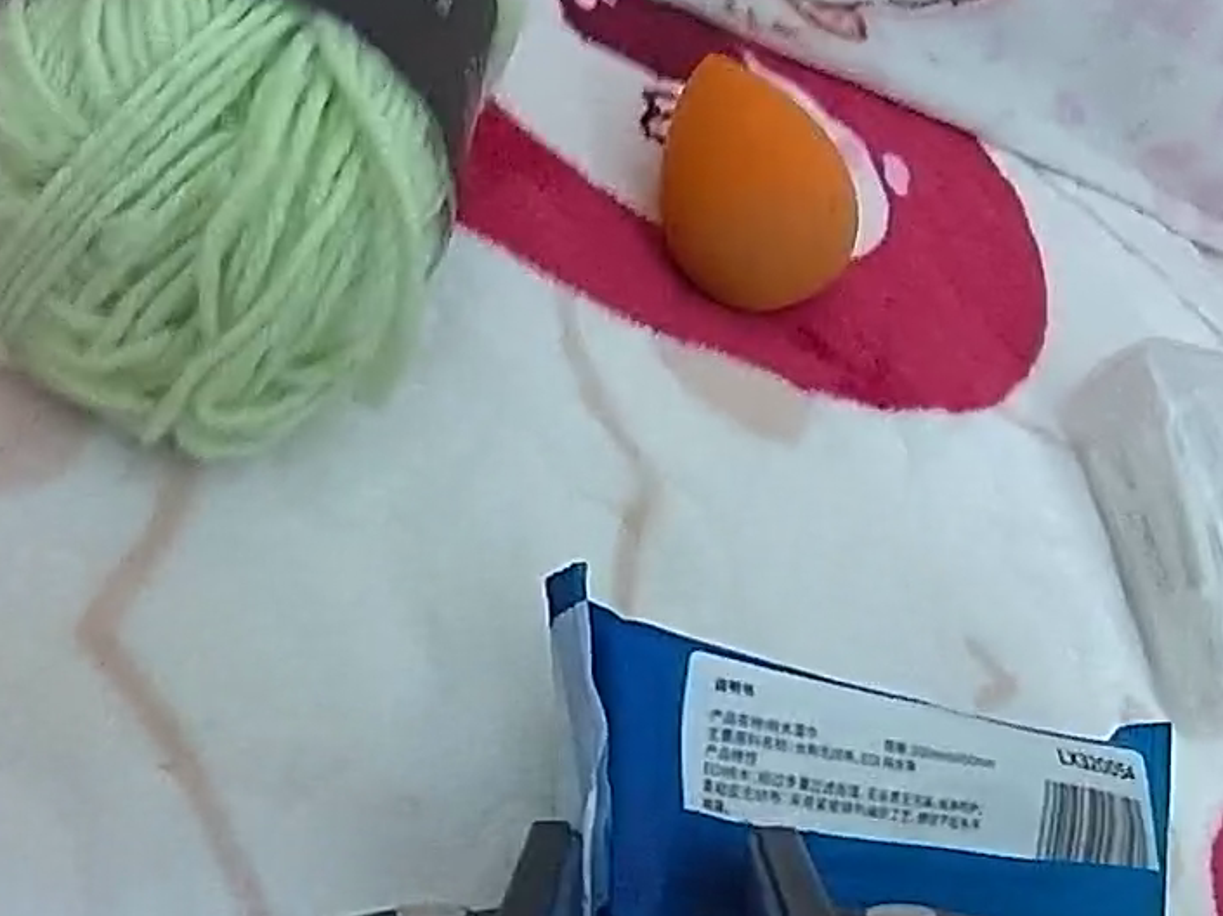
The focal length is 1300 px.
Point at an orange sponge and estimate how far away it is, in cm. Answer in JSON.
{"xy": [753, 181], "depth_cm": 24.3}
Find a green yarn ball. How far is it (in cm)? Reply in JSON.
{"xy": [195, 188], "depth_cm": 14.2}
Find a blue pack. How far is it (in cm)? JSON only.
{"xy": [696, 745], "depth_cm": 16.0}
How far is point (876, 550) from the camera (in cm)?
24.0
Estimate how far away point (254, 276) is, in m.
0.15
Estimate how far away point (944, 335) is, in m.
0.29
